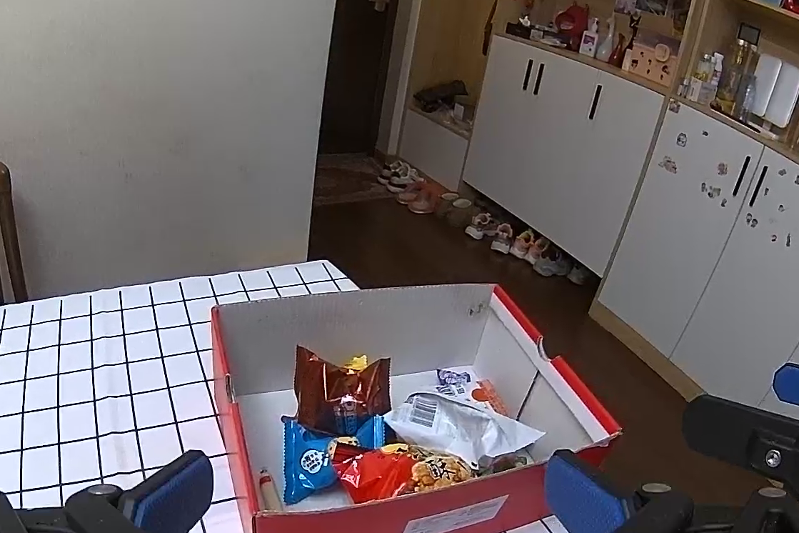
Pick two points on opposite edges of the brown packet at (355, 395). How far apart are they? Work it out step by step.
True span ≈ 8.2 cm
Edges: (294, 387), (390, 400)
Apparent span = √((390 - 294)² + (400 - 387)²) = 97 px
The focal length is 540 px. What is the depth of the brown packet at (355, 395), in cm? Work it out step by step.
Distance from the camera = focal length × true span / apparent span = 540 × 8.2 / 97 = 45.6 cm
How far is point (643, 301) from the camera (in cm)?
188.1
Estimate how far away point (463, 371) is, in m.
0.58
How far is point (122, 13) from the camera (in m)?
0.91
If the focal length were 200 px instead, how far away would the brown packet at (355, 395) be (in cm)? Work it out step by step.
Distance from the camera = focal length × true span / apparent span = 200 × 8.2 / 97 = 16.9 cm
